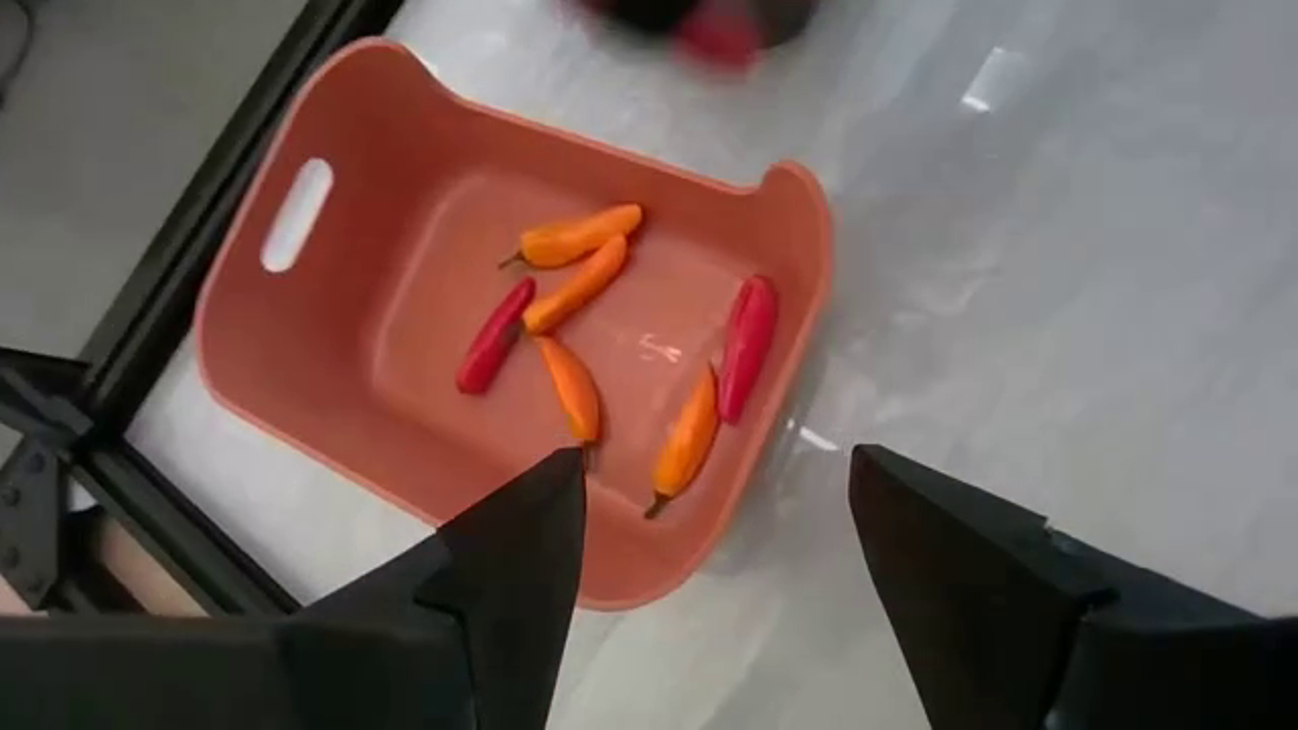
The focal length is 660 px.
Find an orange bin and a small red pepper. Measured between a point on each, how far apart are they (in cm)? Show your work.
Orange bin: at (339, 325), depth ~ 28.7 cm
Small red pepper: at (501, 327), depth ~ 28.0 cm
Gap in the image plane ~ 7.3 cm
Depth gap = 28.7 - 28.0 = 0.7 cm
Distance = sqrt(gap in the image plane**2 + depth gap**2) = sqrt(7.3**2 + 0.7**2) = 7.3 cm
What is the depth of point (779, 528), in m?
0.252
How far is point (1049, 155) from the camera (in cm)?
25.0
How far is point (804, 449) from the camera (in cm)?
25.4
